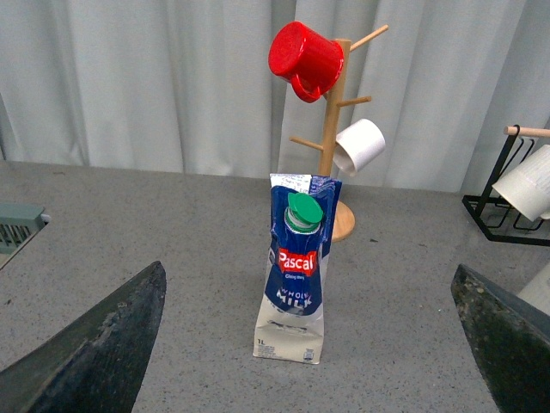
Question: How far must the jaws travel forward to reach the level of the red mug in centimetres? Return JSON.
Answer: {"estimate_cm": 35.6}

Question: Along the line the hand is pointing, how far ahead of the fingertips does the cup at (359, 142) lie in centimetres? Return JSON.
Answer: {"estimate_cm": 41.7}

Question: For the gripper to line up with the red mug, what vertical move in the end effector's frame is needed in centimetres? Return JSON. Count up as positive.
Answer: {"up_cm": 2.1}

